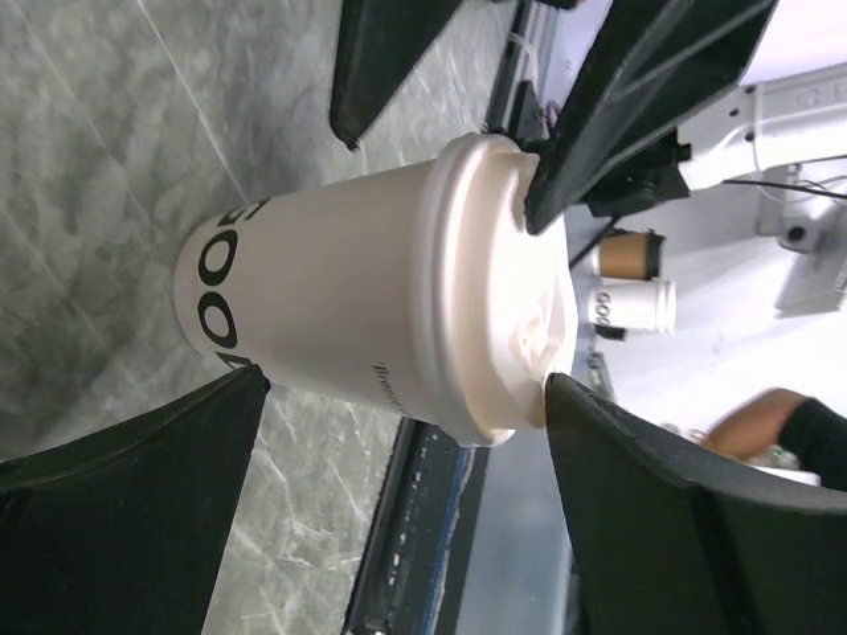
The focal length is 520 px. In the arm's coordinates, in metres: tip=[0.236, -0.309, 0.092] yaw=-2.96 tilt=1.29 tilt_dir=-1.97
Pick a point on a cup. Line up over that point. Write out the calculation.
Cup: pixel (399, 290)
Where the gripper would land: (401, 382)
Offset right in the image ≈ -0.026 m
Offset up in the image ≈ 0.023 m
Image right, in the arm's axes = (cos(yaw), sin(yaw)) = (cos(-2.96), sin(-2.96)) = (-0.984, -0.181)
Image up, in the arm's axes = (-sin(yaw), cos(yaw)) = (0.181, -0.984)
Move = offset right * image right + offset up * image up = -0.026 * (-0.984, -0.181) + 0.023 * (0.181, -0.984) = (0.030, -0.018) m
Goal = tip + move = (0.236, -0.309) + (0.030, -0.018) = (0.266, -0.327) m
Length of the move = sqrt(0.030^2 + (-0.018)^2) = 0.035 m
Already lined up (within 0.02 m)? 0.035 >= 0.02, so no
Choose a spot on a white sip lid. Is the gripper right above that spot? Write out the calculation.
White sip lid: pixel (495, 318)
Where the gripper would land: (401, 382)
Offset right in the image ≈ -0.017 m (measured parallel to the ground, though from here the point appears right of the landing spot)
Offset up in the image ≈ 0.016 m
Image right, in the arm's axes = (cos(yaw), sin(yaw)) = (cos(-2.96), sin(-2.96)) = (-0.984, -0.181)
Image up, in the arm's axes = (-sin(yaw), cos(yaw)) = (0.181, -0.984)
Move = offset right * image right + offset up * image up = -0.017 * (-0.984, -0.181) + 0.016 * (0.181, -0.984) = (0.020, -0.013) m
Goal = tip + move = (0.236, -0.309) + (0.020, -0.013) = (0.256, -0.322) m
Length of the move = sqrt(0.020^2 + (-0.013)^2) = 0.024 m
Lined up (within 0.02 m)? 0.024 >= 0.02, so no
